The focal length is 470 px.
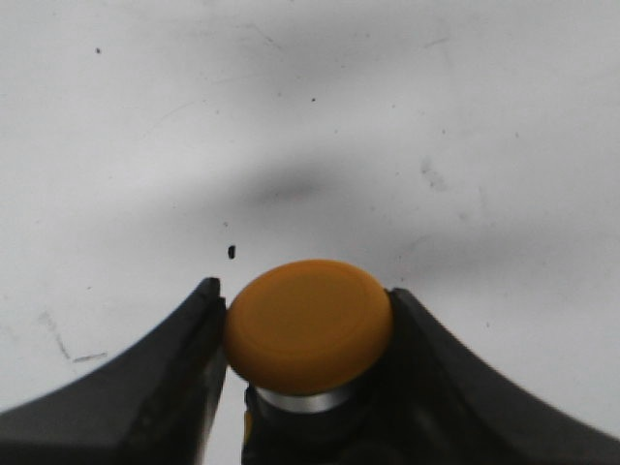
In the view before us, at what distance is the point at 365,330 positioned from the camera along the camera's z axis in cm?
10.0

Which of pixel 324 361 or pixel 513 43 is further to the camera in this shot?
pixel 513 43

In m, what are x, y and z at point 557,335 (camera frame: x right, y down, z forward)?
(0.109, 0.055, 0.211)

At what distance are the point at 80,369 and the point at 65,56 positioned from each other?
0.135 metres

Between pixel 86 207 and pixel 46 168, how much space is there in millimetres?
23

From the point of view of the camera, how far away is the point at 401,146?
0.195m

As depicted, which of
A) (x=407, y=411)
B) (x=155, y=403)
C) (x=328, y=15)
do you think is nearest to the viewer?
(x=155, y=403)

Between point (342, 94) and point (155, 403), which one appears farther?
point (342, 94)

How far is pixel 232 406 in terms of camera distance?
219mm

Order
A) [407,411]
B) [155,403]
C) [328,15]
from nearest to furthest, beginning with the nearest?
1. [155,403]
2. [407,411]
3. [328,15]

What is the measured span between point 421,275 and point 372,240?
0.027 meters

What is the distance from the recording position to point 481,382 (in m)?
0.077

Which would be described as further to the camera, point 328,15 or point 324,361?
point 328,15

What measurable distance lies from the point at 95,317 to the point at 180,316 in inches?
5.32

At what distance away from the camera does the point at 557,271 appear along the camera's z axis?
205 millimetres

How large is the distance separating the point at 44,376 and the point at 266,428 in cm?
16.0

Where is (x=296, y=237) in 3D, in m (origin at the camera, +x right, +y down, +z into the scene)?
(-0.006, 0.012, 0.203)

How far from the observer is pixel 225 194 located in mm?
200

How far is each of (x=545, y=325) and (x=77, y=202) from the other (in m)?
0.209

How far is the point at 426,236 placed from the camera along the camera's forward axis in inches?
7.98

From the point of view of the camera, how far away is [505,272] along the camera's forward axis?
20.6 cm

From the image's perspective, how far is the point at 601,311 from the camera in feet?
0.685

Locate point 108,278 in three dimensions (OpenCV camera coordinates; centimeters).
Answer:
(-8.8, 2.9, 20.8)
